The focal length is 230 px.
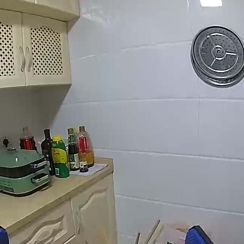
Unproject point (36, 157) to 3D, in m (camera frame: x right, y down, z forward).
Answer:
(-0.404, 0.159, 1.021)

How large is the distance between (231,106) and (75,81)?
0.91m

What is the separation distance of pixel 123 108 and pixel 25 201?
71.0cm

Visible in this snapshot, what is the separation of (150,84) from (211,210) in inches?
28.75

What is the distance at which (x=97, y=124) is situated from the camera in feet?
4.50

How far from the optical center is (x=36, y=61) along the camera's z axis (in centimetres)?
116.4

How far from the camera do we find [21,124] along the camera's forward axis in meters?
1.40

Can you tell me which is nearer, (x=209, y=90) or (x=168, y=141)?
(x=209, y=90)

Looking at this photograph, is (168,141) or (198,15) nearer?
(198,15)

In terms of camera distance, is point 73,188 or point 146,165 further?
point 146,165

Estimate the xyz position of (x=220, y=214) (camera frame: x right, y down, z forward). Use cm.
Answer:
(53.8, 46.5, 107.1)

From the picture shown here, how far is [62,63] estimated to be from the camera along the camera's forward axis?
53.07 inches

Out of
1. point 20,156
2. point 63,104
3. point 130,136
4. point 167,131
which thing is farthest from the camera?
point 63,104

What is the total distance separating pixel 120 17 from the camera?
3.932ft

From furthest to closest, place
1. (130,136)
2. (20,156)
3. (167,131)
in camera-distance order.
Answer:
(130,136) > (167,131) > (20,156)

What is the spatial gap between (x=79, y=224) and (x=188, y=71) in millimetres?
945

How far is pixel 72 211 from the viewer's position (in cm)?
102.2

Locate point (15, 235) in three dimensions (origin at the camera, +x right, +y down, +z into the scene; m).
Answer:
(-0.401, 0.419, 0.724)

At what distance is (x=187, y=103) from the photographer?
1.10 meters

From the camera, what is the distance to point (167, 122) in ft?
3.83

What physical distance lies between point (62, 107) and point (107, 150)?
0.42m

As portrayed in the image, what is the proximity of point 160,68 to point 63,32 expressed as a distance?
2.178 feet

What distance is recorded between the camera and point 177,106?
1130 millimetres
